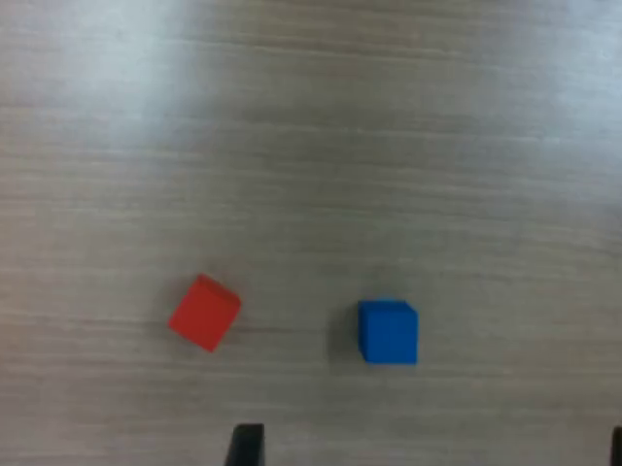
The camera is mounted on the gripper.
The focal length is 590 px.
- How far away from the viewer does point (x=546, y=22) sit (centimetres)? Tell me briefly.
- Point (x=546, y=22) is at a depth of 30.3 centimeters.
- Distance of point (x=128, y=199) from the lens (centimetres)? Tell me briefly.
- The depth of point (x=128, y=199) is 29.8 centimeters.
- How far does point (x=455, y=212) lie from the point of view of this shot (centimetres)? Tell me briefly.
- The camera sees point (x=455, y=212) at a depth of 31.0 centimeters.
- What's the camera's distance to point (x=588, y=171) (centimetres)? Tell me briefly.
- Relative to the camera, point (x=588, y=171) sits at a depth of 31.2 centimeters.
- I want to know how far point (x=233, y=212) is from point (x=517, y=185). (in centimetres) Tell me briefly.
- Taking depth into account, point (x=233, y=212) and point (x=517, y=185) are 14.8 centimeters apart.
